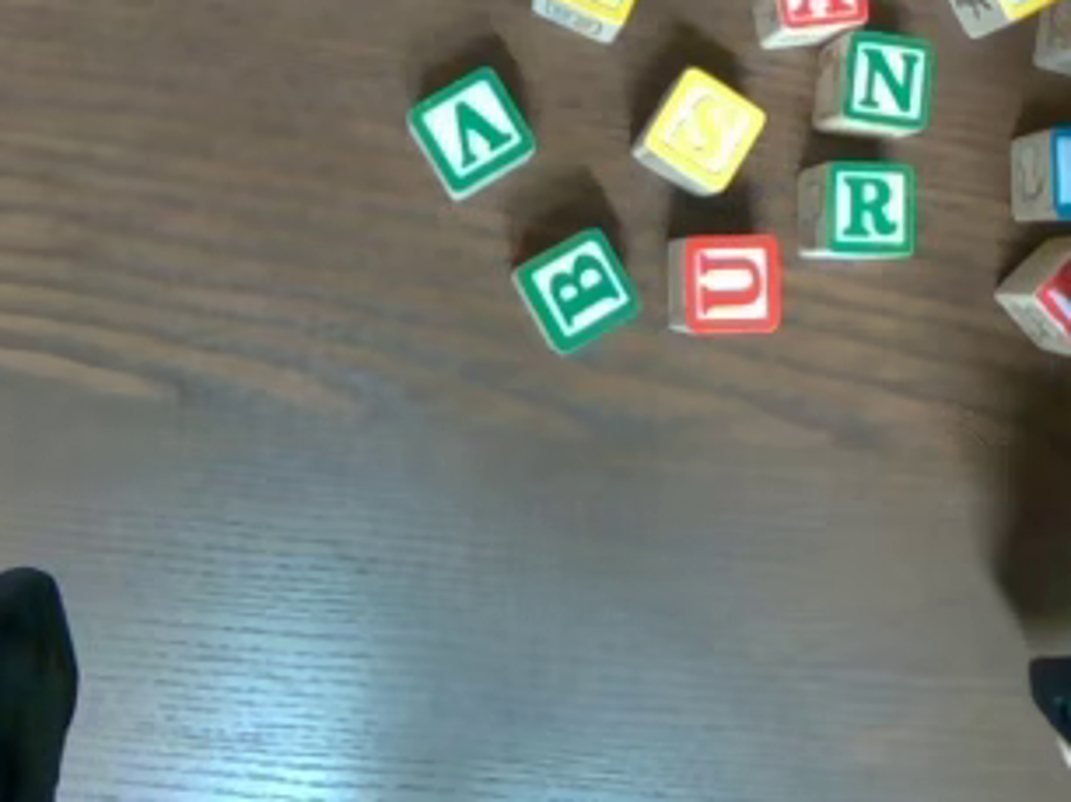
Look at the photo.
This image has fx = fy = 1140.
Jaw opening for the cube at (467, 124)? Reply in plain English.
Just about 3.1 cm.
